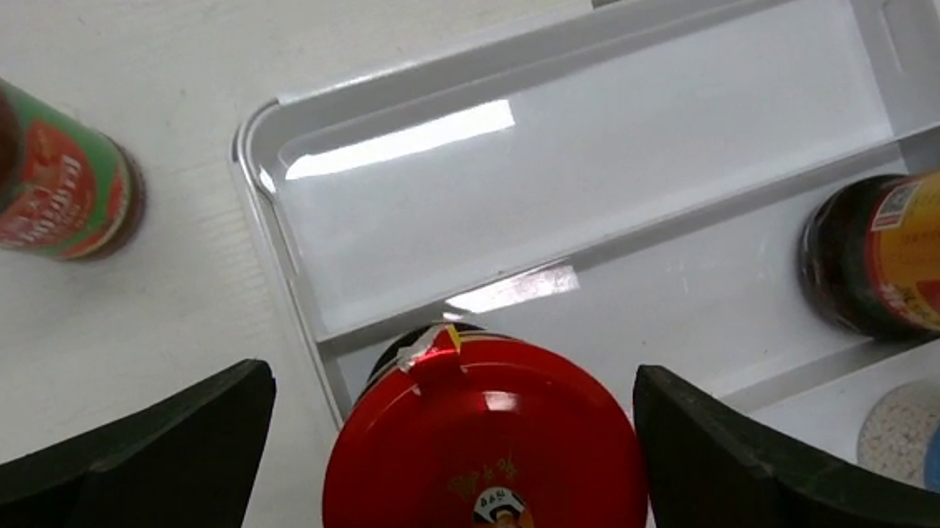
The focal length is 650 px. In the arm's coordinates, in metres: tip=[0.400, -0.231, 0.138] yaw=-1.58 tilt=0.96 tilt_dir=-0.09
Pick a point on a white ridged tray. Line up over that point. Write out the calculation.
White ridged tray: pixel (590, 183)
Spot straight below the gripper: (449, 378)
Gap right in the picture ≈ 0.065 m
Gap up in the picture ≈ 0.076 m
Picture right, in the arm's axes = (cos(yaw), sin(yaw)) = (cos(-1.58), sin(-1.58)) = (-0.009, -1.000)
Picture up, in the arm's axes = (-sin(yaw), cos(yaw)) = (1.000, -0.009)
Move = gap right · picture right + gap up · picture up = 0.065 · (-0.009, -1.000) + 0.076 · (1.000, -0.009) = (0.075, -0.066) m
Goal = tip + move = (0.400, -0.231) + (0.075, -0.066) = (0.475, -0.297) m
Distance to move = √(0.075² + (-0.066)²) = 0.100 m
Lined up already (within 0.02 m)? 0.100 ≥ 0.02, so no
